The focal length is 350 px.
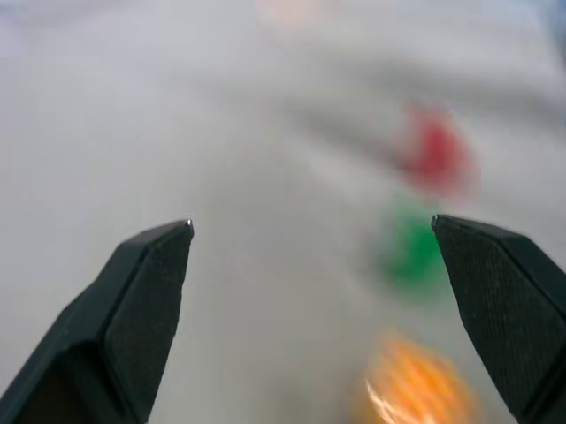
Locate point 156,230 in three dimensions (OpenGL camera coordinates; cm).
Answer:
(-3.2, -0.4, -8.8)

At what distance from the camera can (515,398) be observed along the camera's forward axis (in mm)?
68

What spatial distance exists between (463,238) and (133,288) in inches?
2.98

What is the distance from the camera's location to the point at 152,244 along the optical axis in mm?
75

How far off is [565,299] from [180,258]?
8.2cm

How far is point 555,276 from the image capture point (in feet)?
0.21

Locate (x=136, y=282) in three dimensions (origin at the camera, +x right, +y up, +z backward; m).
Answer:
(-0.028, -0.013, -0.066)

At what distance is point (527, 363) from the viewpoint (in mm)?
64

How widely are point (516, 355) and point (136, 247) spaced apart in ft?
0.26

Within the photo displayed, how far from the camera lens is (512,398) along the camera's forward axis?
0.07 m

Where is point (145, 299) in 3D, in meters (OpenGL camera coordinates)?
(-0.027, -0.017, -0.069)

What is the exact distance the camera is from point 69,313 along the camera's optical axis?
0.199 ft

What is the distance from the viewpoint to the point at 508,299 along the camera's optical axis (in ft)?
0.23

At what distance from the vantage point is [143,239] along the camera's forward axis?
0.253ft

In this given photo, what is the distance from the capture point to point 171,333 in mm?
82

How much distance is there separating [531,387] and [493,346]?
0.037 ft
